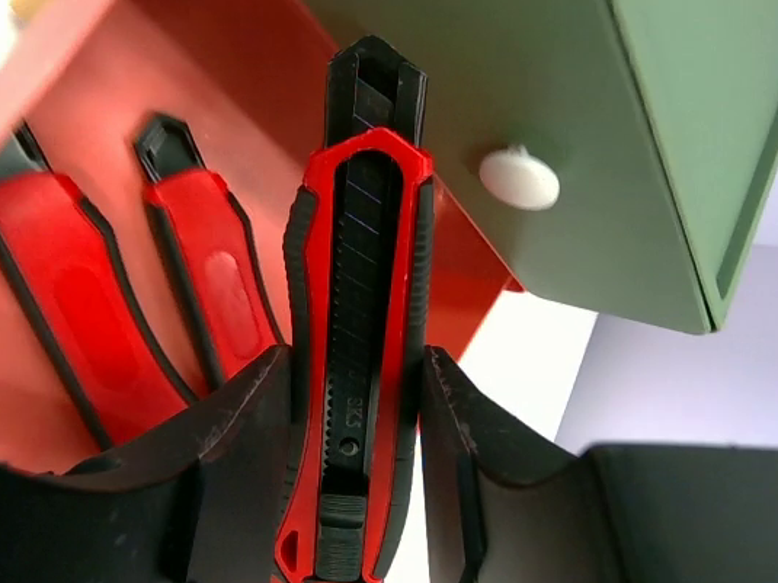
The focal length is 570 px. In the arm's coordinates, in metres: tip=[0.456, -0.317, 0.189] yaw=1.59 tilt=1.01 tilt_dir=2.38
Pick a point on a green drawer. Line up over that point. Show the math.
Green drawer: at (646, 60)
Where the gripper would land: (187, 305)
Error right in the image ~ 0.027 m
Error up in the image ~ 0.071 m
Image right, in the arm's axes = (cos(yaw), sin(yaw)) = (cos(1.59), sin(1.59)) = (-0.019, 1.000)
Image up, in the arm's axes = (-sin(yaw), cos(yaw)) = (-1.000, -0.019)
Move = error right * image right + error up * image up = 0.027 * (-0.019, 1.000) + 0.071 * (-1.000, -0.019) = (-0.072, 0.026) m
New position = tip + move = (0.456, -0.317) + (-0.072, 0.026) = (0.384, -0.291) m
Distance to move = sqrt((-0.072)**2 + 0.026**2) = 0.077 m
Lined up already (within 0.02 m)? 0.077 >= 0.02, so no
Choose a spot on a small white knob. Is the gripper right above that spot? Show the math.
Small white knob: at (519, 179)
Where the gripper would land: (187, 305)
Error right in the image ~ 0.037 m
Error up in the image ~ 0.046 m
Image right, in the arm's axes = (cos(yaw), sin(yaw)) = (cos(1.59), sin(1.59)) = (-0.019, 1.000)
Image up, in the arm's axes = (-sin(yaw), cos(yaw)) = (-1.000, -0.019)
Move = error right * image right + error up * image up = 0.037 * (-0.019, 1.000) + 0.046 * (-1.000, -0.019) = (-0.047, 0.036) m
New position = tip + move = (0.456, -0.317) + (-0.047, 0.036) = (0.409, -0.281) m
Distance to move = sqrt((-0.047)**2 + 0.036**2) = 0.059 m
Lined up (within 0.02 m)? 0.059 >= 0.02, so no
